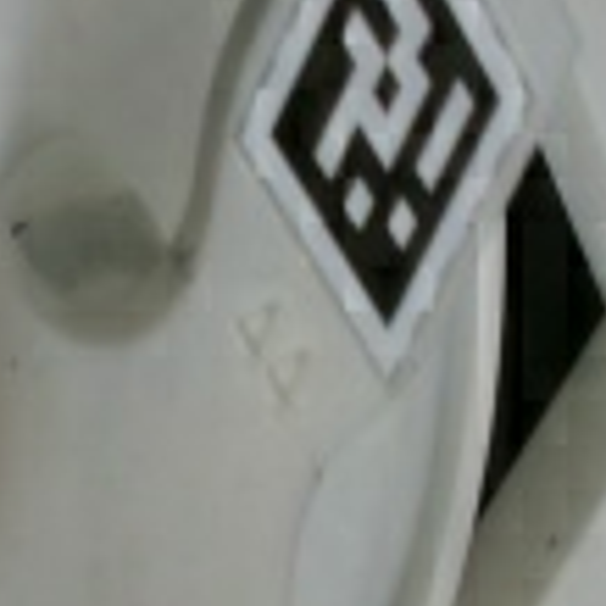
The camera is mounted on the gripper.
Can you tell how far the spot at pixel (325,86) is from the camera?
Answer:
Its depth is about 3.8 in.
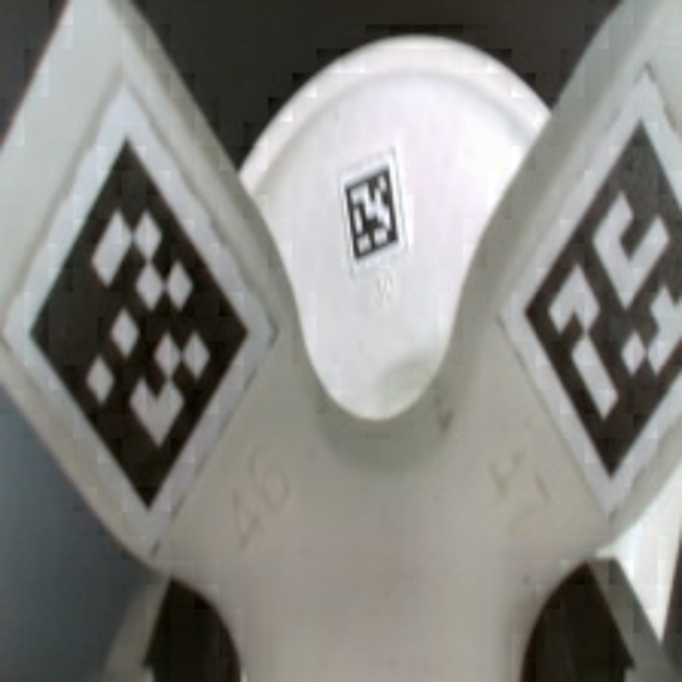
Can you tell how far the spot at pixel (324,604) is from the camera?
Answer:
Its depth is about 2.9 in.
